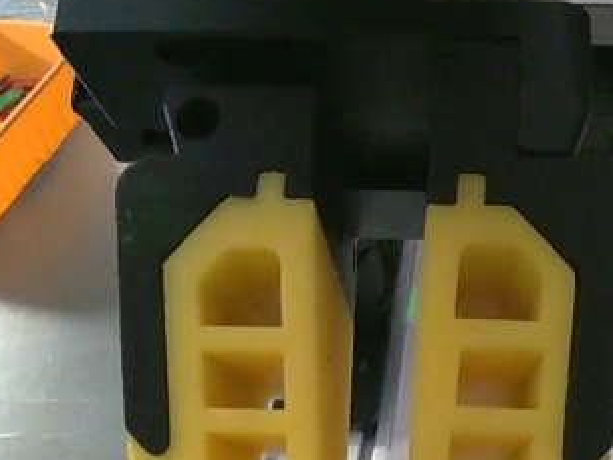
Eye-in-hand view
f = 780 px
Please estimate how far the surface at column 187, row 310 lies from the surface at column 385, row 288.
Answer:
439 mm
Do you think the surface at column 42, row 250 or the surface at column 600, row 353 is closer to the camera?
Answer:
the surface at column 600, row 353
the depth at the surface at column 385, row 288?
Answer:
536 mm
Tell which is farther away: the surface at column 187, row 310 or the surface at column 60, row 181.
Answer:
the surface at column 60, row 181
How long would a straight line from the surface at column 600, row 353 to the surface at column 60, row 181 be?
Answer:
685 mm
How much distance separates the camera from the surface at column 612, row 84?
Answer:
120 mm
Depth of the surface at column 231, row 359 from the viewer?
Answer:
105 mm
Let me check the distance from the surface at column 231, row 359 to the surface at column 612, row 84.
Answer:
72 mm
